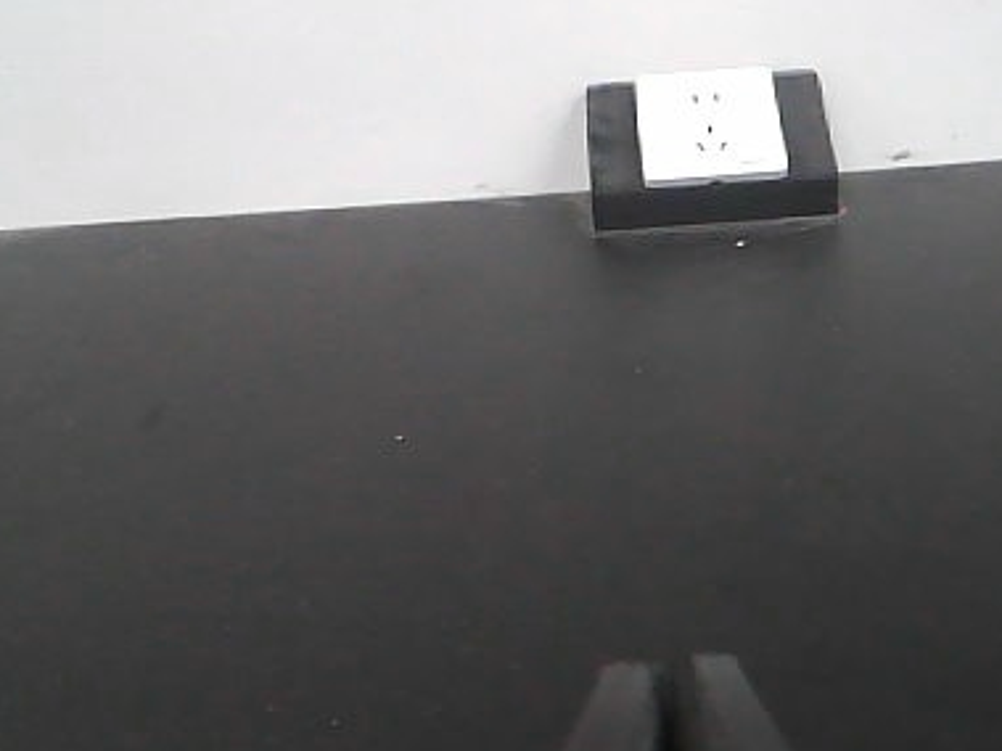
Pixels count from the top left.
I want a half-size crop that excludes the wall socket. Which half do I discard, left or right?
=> Right
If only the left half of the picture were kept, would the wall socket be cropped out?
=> Yes
